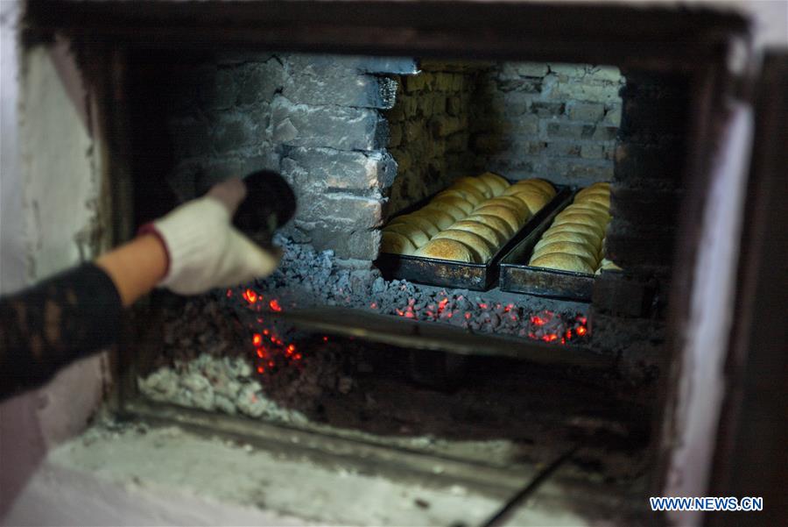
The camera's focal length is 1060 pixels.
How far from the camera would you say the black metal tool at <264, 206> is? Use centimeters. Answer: 126.6 cm
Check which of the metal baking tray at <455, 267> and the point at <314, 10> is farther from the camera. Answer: The metal baking tray at <455, 267>
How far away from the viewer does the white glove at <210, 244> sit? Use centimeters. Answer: 116.3 cm
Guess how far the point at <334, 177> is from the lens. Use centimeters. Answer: 185.0 cm
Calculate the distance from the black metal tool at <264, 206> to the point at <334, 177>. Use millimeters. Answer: 591 mm
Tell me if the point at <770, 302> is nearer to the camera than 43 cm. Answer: No
